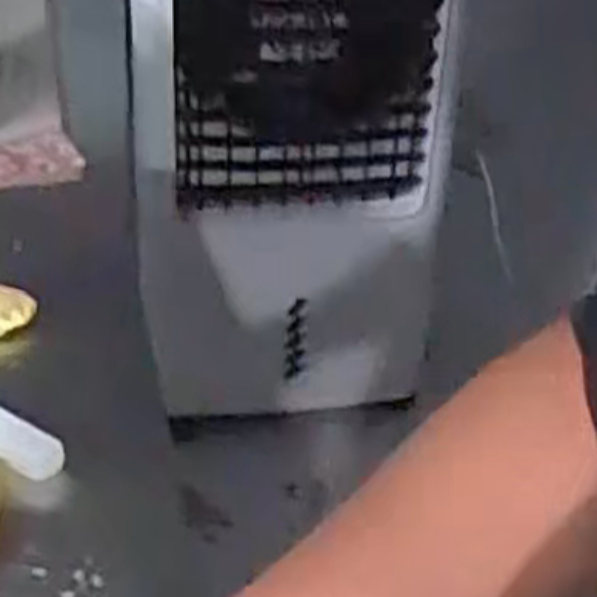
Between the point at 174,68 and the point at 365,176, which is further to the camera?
the point at 365,176

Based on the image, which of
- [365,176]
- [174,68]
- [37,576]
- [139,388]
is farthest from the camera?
[139,388]

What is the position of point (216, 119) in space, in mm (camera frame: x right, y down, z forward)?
(-109, -237, 1570)

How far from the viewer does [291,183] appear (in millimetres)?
1640

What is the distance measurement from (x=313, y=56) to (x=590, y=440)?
4.172ft

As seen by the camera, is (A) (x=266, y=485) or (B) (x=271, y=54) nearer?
(B) (x=271, y=54)

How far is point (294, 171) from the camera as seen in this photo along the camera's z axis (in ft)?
5.368

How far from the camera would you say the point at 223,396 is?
186.9 centimetres

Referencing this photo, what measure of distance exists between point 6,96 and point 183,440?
69.3 cm

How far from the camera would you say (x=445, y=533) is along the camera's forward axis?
353mm

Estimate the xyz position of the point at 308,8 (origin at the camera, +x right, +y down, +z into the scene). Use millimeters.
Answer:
(13, -373, 1518)

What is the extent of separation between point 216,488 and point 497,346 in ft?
1.715

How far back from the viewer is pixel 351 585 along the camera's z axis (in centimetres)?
34.3

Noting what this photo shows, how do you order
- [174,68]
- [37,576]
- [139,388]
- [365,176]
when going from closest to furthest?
[37,576] → [174,68] → [365,176] → [139,388]

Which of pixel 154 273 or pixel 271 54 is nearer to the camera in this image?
pixel 271 54

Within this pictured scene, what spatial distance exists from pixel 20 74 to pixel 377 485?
111.4cm

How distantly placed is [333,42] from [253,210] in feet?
0.856

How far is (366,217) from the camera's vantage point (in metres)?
1.697

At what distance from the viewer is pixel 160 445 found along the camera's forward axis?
1.894 metres

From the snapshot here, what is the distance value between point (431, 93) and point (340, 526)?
4.296 feet

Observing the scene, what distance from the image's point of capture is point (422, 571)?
0.348 metres

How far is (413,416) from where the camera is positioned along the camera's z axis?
79.63 inches

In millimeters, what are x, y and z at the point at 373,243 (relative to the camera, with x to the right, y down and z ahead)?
(109, -80, 1744)
